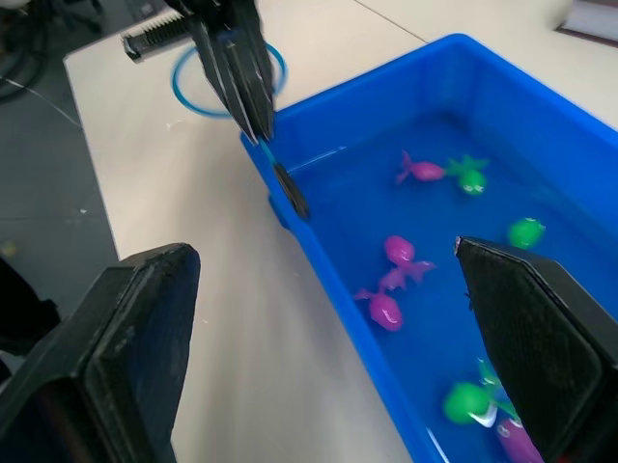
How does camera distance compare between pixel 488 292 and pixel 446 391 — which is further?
pixel 446 391

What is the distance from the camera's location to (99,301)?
6.3 cm

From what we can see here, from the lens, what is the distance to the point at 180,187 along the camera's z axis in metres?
0.38

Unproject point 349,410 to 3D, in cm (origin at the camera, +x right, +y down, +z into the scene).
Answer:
(2.4, 11.0, 22.7)

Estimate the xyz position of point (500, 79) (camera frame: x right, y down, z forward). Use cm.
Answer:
(14.2, -11.1, 27.6)

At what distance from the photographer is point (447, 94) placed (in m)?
0.33

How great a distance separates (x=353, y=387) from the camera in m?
0.23

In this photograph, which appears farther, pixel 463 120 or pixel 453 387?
pixel 463 120

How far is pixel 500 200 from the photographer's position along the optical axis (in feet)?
0.90

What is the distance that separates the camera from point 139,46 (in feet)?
0.67

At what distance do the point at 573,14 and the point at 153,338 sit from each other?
20.55 inches

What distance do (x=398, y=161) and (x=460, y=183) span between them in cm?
5.3

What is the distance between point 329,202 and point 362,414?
155mm

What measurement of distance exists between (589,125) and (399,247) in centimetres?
13.8

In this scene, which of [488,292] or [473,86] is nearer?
[488,292]

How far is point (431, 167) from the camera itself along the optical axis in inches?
11.51

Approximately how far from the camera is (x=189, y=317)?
0.09m
